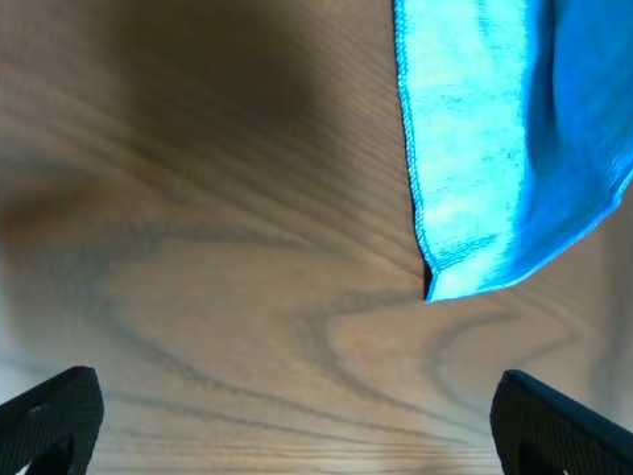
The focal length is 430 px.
1. Where's the cloth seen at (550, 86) relative to you, gripper frame, all three ways? In cm, please.
Right by 17.5 centimetres, then up by 3.8 centimetres, then forward by 23.4 centimetres
